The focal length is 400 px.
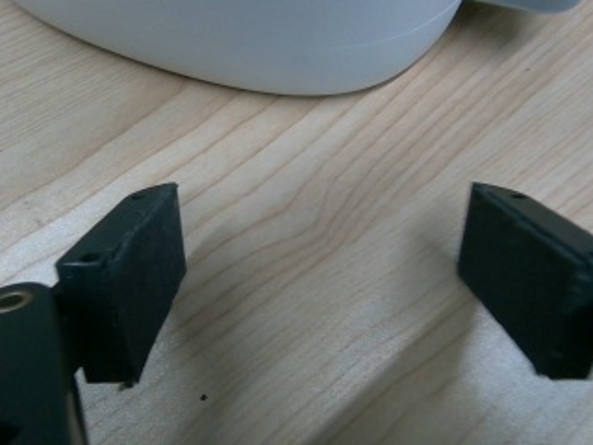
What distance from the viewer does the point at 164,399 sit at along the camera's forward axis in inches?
3.61

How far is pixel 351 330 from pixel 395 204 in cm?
3.8

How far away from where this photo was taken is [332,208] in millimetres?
112

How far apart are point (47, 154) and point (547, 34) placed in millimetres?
172

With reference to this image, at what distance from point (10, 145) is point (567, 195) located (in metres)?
0.165

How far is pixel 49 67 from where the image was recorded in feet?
0.437

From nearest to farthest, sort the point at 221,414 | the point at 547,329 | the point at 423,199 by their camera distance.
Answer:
the point at 547,329 < the point at 221,414 < the point at 423,199

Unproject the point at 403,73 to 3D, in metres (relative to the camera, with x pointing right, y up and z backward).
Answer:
(0.035, 0.050, -0.134)

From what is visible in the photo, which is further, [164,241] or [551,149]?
[551,149]

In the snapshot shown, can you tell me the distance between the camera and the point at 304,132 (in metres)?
0.123

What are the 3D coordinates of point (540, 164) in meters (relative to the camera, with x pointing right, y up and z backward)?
(0.072, 0.017, -0.119)

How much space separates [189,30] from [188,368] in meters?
0.090

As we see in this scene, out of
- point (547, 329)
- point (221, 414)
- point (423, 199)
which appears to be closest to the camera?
point (547, 329)

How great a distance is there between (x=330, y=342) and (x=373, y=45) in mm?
78

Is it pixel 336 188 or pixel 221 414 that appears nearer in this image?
pixel 221 414

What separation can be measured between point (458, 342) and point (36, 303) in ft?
0.292

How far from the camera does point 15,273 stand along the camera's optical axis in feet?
0.340

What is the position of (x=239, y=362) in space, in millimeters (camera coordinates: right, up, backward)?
(-13, -33, -95)

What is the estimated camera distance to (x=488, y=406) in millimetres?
91

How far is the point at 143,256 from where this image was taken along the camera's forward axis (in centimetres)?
7.3

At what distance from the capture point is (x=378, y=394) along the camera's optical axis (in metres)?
0.092

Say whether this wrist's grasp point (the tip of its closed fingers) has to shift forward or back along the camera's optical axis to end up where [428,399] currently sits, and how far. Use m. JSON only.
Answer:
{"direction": "back", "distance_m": 0.020}

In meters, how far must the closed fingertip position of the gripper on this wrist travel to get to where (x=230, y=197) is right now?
0.029

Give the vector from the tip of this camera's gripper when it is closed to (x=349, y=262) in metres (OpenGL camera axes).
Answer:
(0.004, -0.008, 0.006)

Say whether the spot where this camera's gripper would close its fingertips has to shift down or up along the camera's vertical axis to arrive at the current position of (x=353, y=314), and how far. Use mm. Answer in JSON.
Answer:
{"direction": "down", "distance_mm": 21}

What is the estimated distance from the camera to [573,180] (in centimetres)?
11.7

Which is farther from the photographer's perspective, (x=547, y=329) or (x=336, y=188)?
(x=336, y=188)
